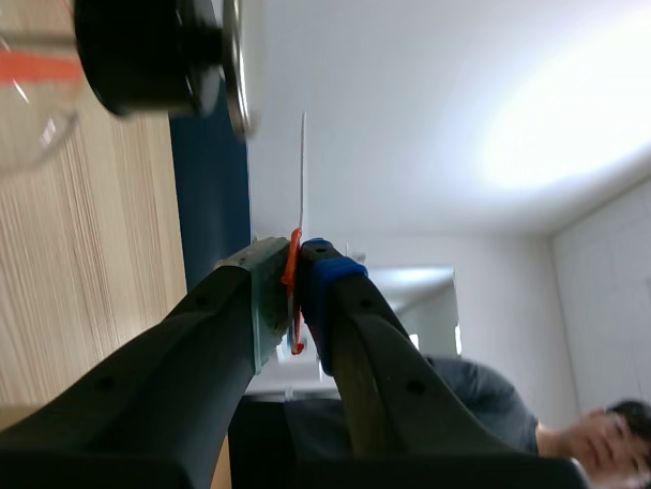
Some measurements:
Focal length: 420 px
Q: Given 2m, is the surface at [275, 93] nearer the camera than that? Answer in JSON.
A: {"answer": true}
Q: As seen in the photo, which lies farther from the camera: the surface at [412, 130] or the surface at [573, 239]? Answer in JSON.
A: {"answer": "surface at [573, 239]"}
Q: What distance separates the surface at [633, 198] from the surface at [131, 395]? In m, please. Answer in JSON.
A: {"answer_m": 2.60}
